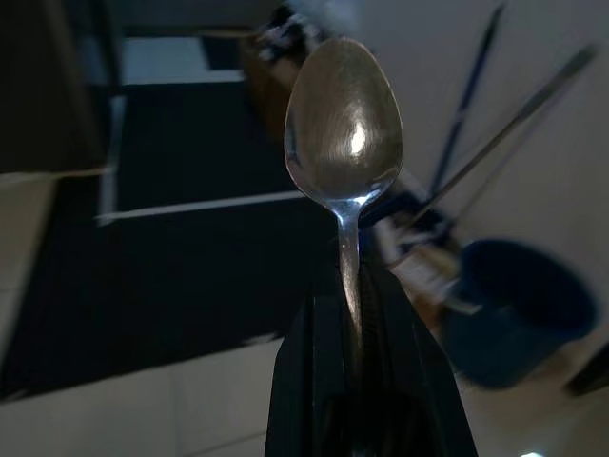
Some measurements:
The spot at pixel column 591, row 408 — depth (centimeters)? Digits only.

89.3

How far is the spot at pixel column 528, row 262 from where the picture was taken (centimeters)? Digits only.

91.4

the depth at the spot at pixel column 578, row 383 (centimeters)? Digits only.

90.1

Distance between the spot at pixel column 450, row 411 and the spot at pixel column 547, row 369 please
Use centimeters. Digits only.

110.4

Could you tell me how far apart the spot at pixel column 528, row 262 and the spot at pixel column 175, row 379 really are (centimeters)? Digits only.

85.6

farther from camera: the spot at pixel column 547, row 369 or the spot at pixel column 362, row 147?

spot at pixel column 547, row 369

